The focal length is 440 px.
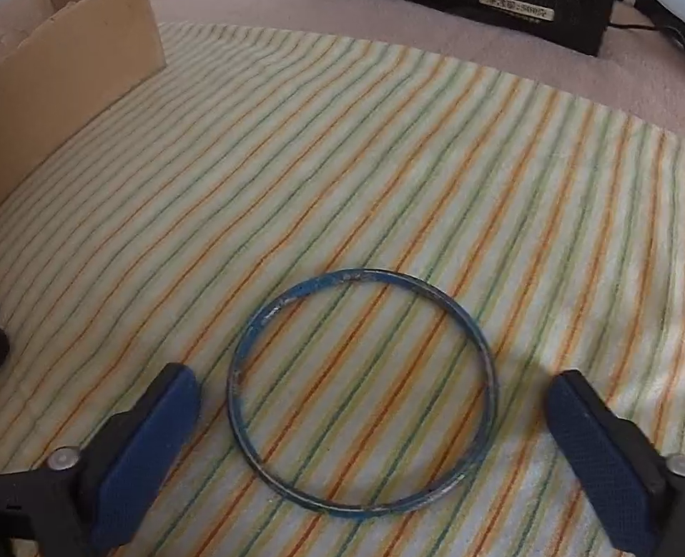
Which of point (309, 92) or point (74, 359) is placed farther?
point (309, 92)

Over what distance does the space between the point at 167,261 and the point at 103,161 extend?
7.4cm

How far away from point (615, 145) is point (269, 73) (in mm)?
165

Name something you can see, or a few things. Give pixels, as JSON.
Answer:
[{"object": "thin blue metal bangle", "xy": [363, 394]}]

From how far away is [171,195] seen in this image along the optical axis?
15.6cm

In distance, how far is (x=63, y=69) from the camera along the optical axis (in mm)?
160

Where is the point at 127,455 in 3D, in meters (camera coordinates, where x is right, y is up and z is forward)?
(-0.043, -0.036, 0.075)

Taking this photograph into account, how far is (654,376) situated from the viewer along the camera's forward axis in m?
0.103

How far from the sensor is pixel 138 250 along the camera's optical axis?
142 millimetres

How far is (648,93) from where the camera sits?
7.31 inches

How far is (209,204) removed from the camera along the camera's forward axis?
0.498ft

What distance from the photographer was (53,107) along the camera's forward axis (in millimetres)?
168

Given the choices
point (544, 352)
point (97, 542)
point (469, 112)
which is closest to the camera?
point (97, 542)

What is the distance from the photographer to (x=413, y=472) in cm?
9.9

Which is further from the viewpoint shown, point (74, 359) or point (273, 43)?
point (273, 43)

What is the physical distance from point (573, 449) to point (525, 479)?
15 mm

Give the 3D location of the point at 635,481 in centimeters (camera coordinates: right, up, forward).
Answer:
(5.2, -3.8, 6.0)
